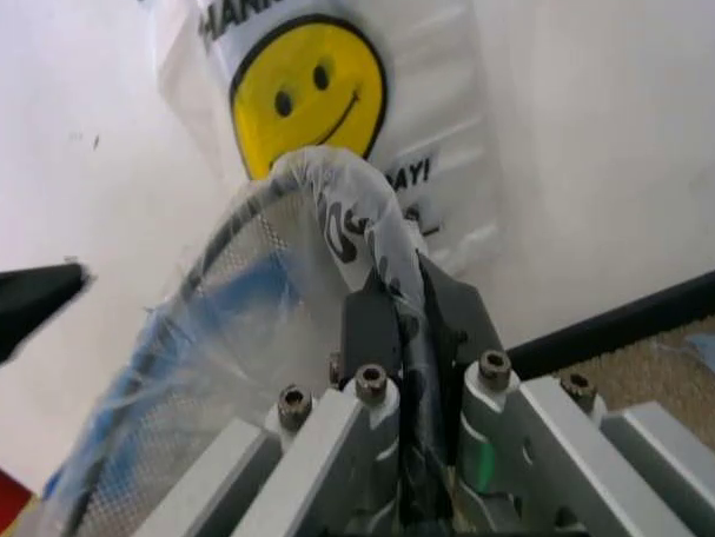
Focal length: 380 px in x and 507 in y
**Estimate the real-world distance between the point at (596,41) and the point at (574,323). (in inches)**
10.1 inches

**Which one's nearer, the point at (397,170) or the point at (694,305)?**
the point at (397,170)

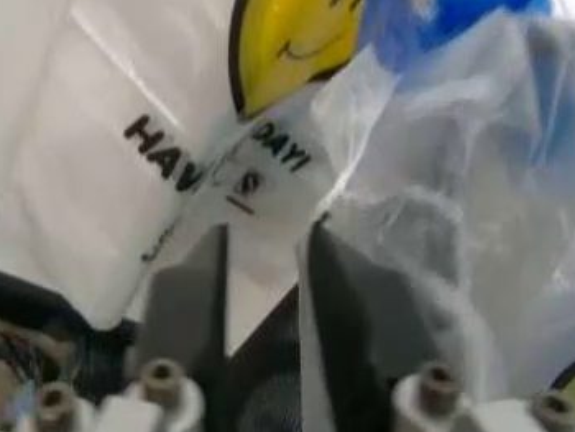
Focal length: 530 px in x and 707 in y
**Estimate the real-world distance between the point at (373,329) and the point at (239,268). (in inches)**
14.7 inches

**Which one's nearer, the point at (542,74) or the point at (257,212)?**
the point at (542,74)

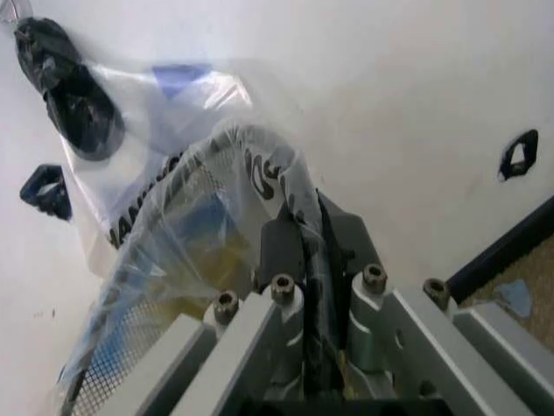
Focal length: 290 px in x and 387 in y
**Estimate the real-world distance between the point at (411,333) and the point at (373,298). (in inches)**
0.6 inches

